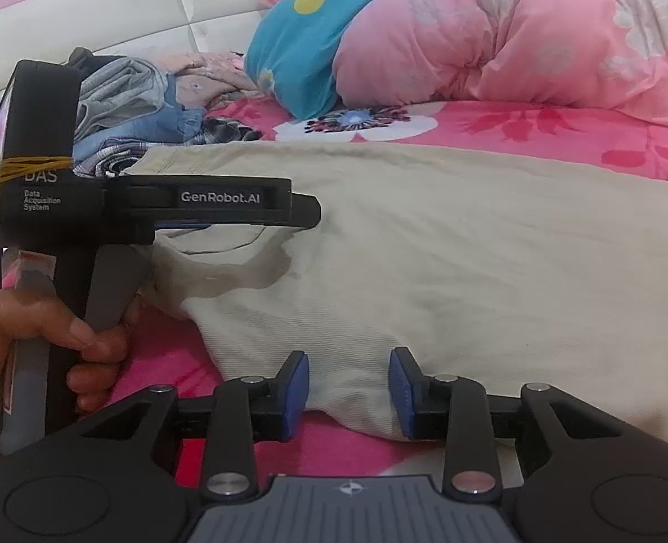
[request] Distance of pixel (451, 90) relative to pixel (105, 249)?
[A] 0.256 m [B] 0.078 m [C] 0.462 m [D] 0.142 m
[reply] [C]
[request] Along the viewing direction, how far away is pixel (204, 87)?
[A] 1.654 m [B] 0.504 m [C] 1.113 m [D] 0.749 m
[reply] [D]
[request] Say how far pixel (155, 334) is from pixel (390, 432).
[A] 0.145 m [B] 0.257 m [C] 0.047 m [D] 0.082 m
[reply] [A]
[request] Estimate the camera's range to pixel (105, 249).
[A] 0.192 m [B] 0.305 m
[reply] [A]
[request] At what distance from the camera does pixel (641, 348) appear?
[A] 0.137 m [B] 0.281 m [C] 0.066 m [D] 0.580 m
[reply] [A]
[request] the depth at pixel (306, 459)?
[A] 0.603 m [B] 0.362 m [C] 0.217 m [D] 0.130 m
[reply] [D]
[request] Can you tell how far pixel (390, 432) is from the camera?
[A] 0.246 m [B] 0.127 m [C] 0.066 m
[reply] [B]
